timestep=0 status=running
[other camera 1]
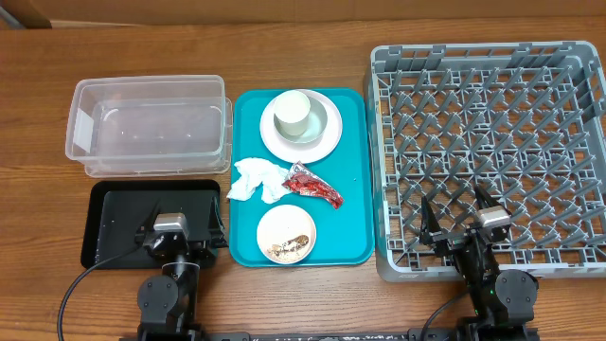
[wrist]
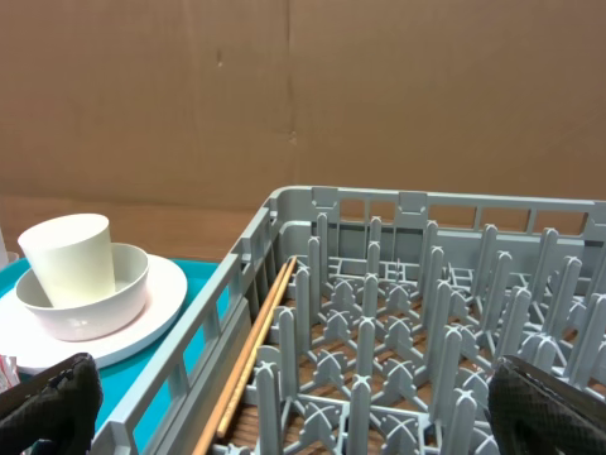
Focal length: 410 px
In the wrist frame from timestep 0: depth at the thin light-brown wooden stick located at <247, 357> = 0.321m
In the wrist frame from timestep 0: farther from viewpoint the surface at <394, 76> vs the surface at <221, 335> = The surface at <394, 76>
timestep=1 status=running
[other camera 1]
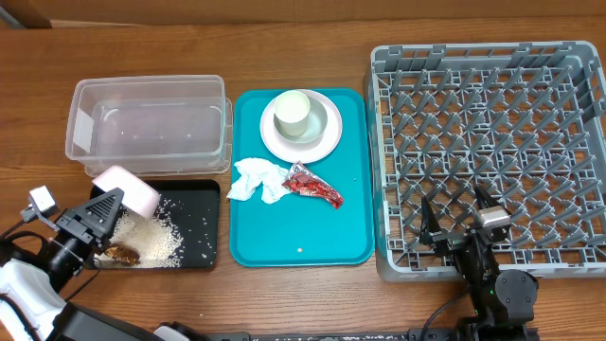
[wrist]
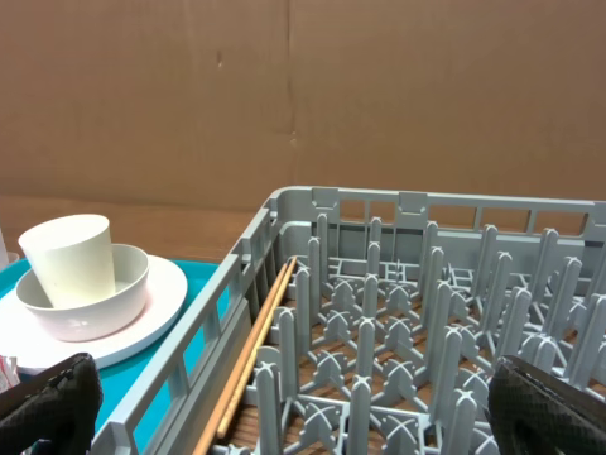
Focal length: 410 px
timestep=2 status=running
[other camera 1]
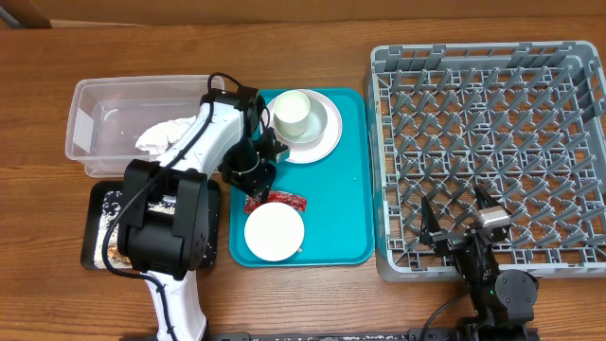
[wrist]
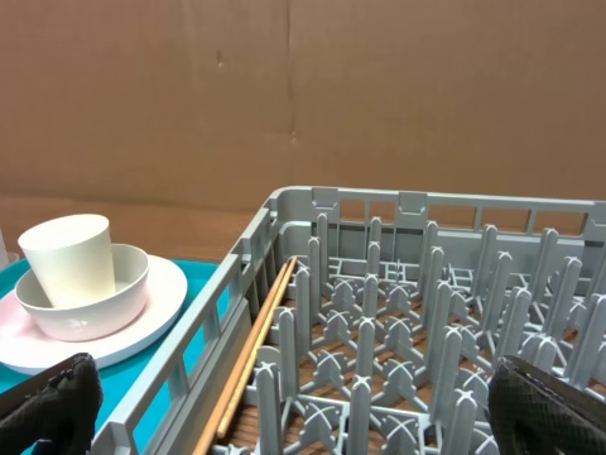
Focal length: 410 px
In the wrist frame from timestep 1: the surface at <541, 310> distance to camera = 0.403m
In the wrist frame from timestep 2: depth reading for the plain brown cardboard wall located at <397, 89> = 0.538m
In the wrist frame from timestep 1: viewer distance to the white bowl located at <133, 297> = 0.377m
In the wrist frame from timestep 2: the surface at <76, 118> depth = 0.671m
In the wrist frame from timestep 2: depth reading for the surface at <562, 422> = 0.071m
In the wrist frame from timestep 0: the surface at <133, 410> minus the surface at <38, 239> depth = -0.184m
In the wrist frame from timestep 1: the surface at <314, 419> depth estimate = 0.271m
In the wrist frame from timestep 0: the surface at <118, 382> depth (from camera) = 0.332m
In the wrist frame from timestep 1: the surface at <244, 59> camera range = 0.566m
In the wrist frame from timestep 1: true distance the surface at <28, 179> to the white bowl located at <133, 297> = 0.546m
